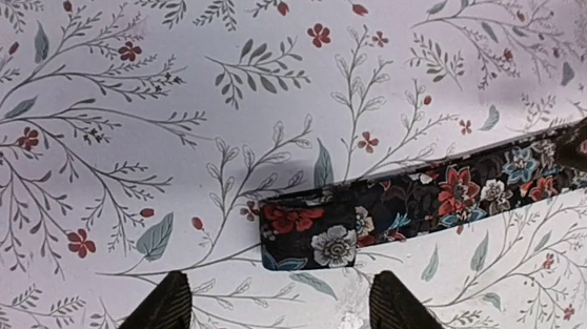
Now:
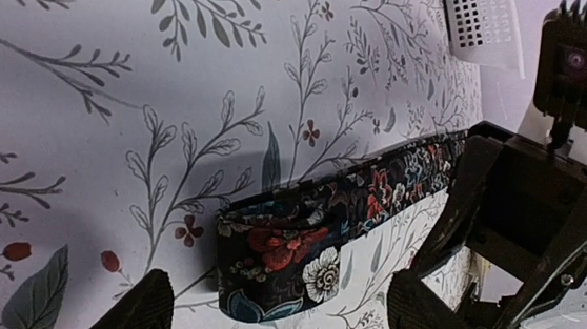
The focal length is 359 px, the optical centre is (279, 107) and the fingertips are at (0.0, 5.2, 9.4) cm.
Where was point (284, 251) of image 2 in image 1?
[285, 220]
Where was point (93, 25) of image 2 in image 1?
[181, 100]
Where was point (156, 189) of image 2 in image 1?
[226, 184]
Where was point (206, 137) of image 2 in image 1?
[261, 152]
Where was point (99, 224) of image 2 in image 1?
[191, 202]
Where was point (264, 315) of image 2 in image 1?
[277, 265]
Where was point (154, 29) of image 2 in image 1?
[218, 94]
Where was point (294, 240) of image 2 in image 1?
[291, 213]
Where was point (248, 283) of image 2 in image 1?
[266, 240]
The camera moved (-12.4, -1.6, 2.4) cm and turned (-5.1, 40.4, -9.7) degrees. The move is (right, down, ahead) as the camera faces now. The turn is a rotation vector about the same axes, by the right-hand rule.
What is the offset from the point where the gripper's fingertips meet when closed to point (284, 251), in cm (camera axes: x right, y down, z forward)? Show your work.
Same point in image 1: (285, 220)
Lens distortion: small
With the camera's turn undone = (285, 220) rotated by (5.1, -40.4, 9.7) degrees = (-36, 187)
Disparity in x = -36 − 284 = -320 px
Pixels from centre = -36 − 279 = -315 px
Depth = (focal length × move right − pixels from centre × move ahead) / disparity = (359 × (-12.4) − (-315) × 2.4) / (-320) = (-4451.6 − (-756)) / (-320) = -3695.6 / (-320) = 11.5 cm
Right of the camera ≈ 0.2 cm
Down from the camera ≈ 4.9 cm
Offset = (right, down, depth) − fingertips = (0.2, 4.9, 11.5) − (0.0, 5.2, 9.4) = (0.2, -0.3, 2.1) cm
Between the fingers? no
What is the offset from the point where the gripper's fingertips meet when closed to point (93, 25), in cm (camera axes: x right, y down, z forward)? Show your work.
Same point in image 1: (181, 100)
Lens distortion: significant, but it mostly cancels in the depth
With the camera's turn undone = (181, 100) rotated by (5.1, -40.4, 9.7) degrees = (-239, -12)
Disparity in x = -239 − 93 = -332 px
Pixels from centre = -239 − 279 = -518 px
Depth = (focal length × move right − pixels from centre × move ahead) / disparity = (359 × (-12.4) − (-518) × 2.4) / (-332) = (-4451.6 − (-1243.2)) / (-332) = -3208.4 / (-332) = 9.7 cm
Right of the camera ≈ -5.6 cm
Down from the camera ≈ -2.5 cm
Offset = (right, down, depth) − fingertips = (-5.6, -2.5, 9.7) − (0.0, 5.2, 9.4) = (-5.6, -7.7, 0.3) cm
Between the fingers? no
